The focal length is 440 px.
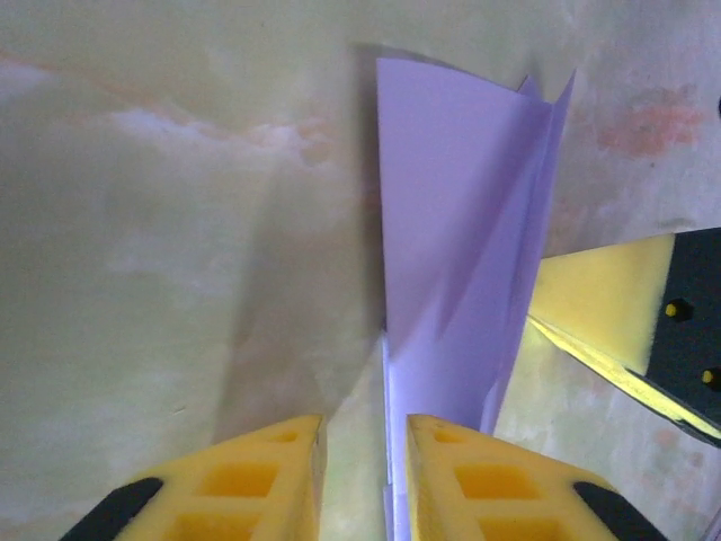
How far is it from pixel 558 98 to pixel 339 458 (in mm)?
139

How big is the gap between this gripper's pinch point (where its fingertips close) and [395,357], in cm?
1.8

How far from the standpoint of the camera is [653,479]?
0.838 ft

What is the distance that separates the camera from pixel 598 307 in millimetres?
117

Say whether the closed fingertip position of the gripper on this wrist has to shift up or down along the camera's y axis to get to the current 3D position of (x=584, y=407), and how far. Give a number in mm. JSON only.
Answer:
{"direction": "down", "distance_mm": 29}

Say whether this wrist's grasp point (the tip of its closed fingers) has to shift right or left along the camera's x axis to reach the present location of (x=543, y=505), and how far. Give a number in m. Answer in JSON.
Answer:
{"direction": "right", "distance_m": 0.023}

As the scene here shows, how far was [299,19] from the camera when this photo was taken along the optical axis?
89 millimetres

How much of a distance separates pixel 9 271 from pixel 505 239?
0.366ft

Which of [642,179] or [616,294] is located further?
[642,179]

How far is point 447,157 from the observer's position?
0.368 feet

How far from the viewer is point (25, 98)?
0.203 ft

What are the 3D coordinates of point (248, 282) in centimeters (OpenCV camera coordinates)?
(-2.2, 0.2, 8.5)

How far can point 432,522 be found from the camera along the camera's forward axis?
0.066 m

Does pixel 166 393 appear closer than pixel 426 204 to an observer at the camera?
Yes

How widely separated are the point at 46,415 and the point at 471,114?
0.111 m

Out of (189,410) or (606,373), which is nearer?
(189,410)

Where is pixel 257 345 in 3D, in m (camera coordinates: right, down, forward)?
(-0.020, 0.015, 0.087)

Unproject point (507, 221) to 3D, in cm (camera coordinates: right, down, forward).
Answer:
(4.2, -1.4, 12.6)

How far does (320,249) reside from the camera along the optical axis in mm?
96

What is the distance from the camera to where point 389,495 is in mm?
114

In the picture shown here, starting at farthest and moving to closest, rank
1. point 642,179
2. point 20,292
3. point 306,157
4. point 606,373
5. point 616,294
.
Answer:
point 642,179, point 606,373, point 616,294, point 306,157, point 20,292

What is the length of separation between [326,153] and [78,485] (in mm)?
74

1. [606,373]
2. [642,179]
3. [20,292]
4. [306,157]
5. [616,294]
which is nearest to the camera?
[20,292]

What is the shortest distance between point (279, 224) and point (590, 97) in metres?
0.148

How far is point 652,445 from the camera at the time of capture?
0.250 metres

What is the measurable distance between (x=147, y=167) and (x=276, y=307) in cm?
3.5

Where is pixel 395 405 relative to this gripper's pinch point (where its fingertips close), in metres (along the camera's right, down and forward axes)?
(0.008, 0.004, 0.015)
